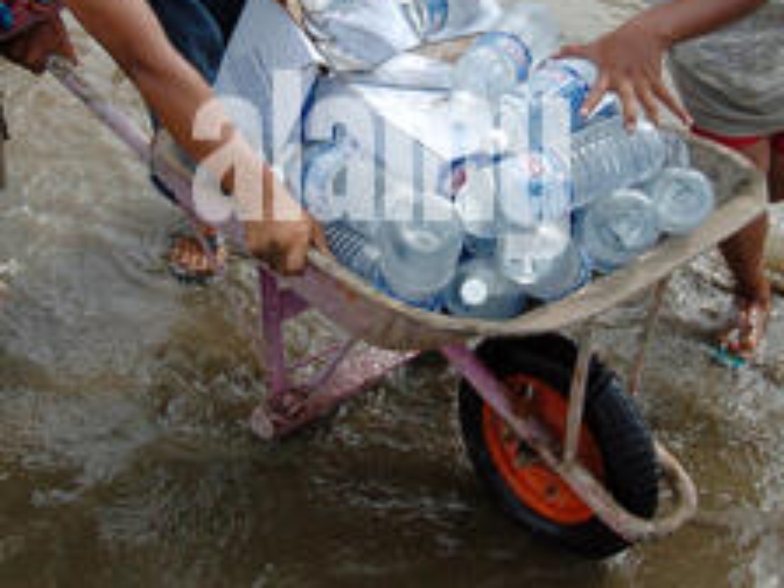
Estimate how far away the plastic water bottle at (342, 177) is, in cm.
209.4
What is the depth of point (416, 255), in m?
1.939
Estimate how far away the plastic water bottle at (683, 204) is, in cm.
197.9
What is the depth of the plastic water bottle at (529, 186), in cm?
192.4
